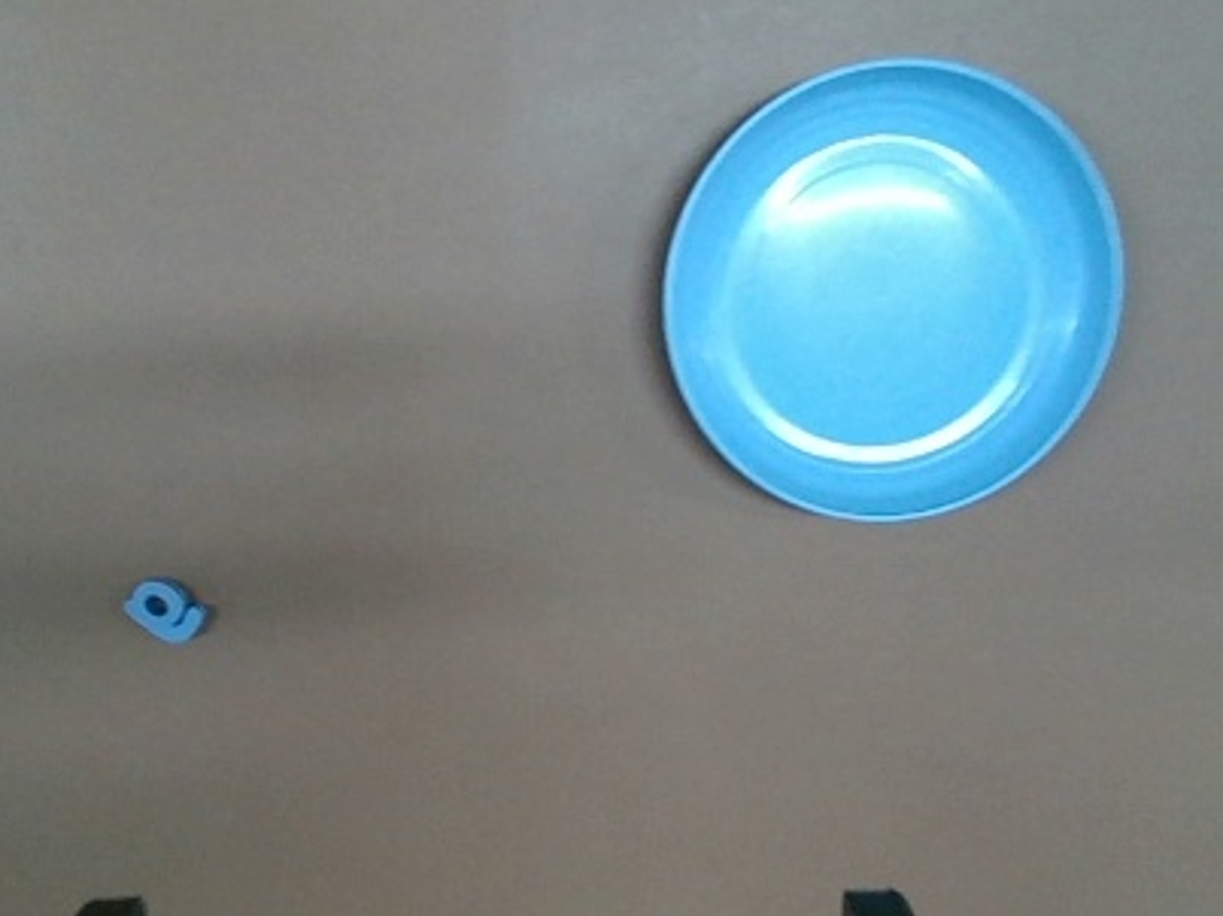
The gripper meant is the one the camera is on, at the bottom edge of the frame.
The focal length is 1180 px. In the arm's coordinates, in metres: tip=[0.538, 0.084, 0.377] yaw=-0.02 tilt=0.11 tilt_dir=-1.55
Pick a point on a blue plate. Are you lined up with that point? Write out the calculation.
Blue plate: pixel (896, 253)
Where the gripper would land: (541, 428)
Error right in the picture ~ 0.157 m
Error up in the picture ~ 0.077 m
Picture right, in the arm's axes = (cos(yaw), sin(yaw)) = (cos(-0.02), sin(-0.02)) = (1.000, -0.020)
Picture up, in the arm's axes = (-sin(yaw), cos(yaw)) = (0.020, 1.000)
Move = error right * picture right + error up * picture up = 0.157 * (1.000, -0.020) + 0.077 * (0.020, 1.000) = (0.159, 0.074) m
New position = tip + move = (0.538, 0.084) + (0.159, 0.074) = (0.697, 0.158) m
Length of the move = sqrt(0.159**2 + 0.074**2) = 0.175 m
Lined up (within 0.02 m)? 0.175 >= 0.02, so no
